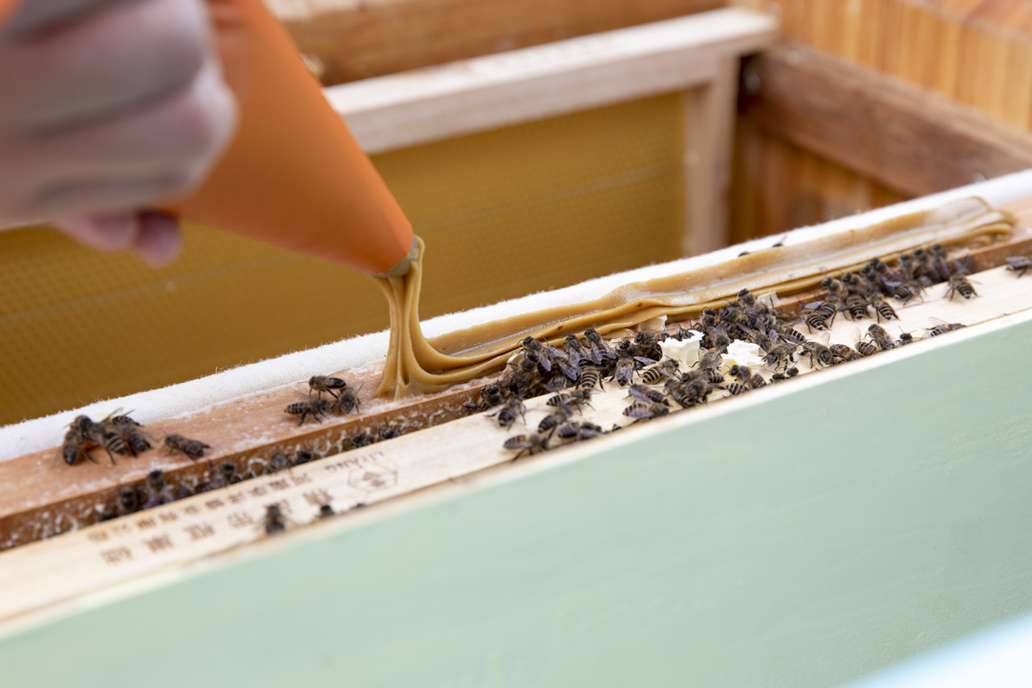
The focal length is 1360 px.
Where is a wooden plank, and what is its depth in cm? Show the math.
Pixel: (548, 79)
Opposite edges: (347, 119), (774, 30)
Apparent size = √((774 − 347)² + (119 − 30)²) = 436 px
Physical size ≈ 18.0 cm
Distance = focal length × physical size ÷ apparent size = 1360 × 18.0 ÷ 436 = 56.1 cm
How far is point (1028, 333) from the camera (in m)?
0.314
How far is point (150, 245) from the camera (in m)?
0.255
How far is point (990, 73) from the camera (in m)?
0.485
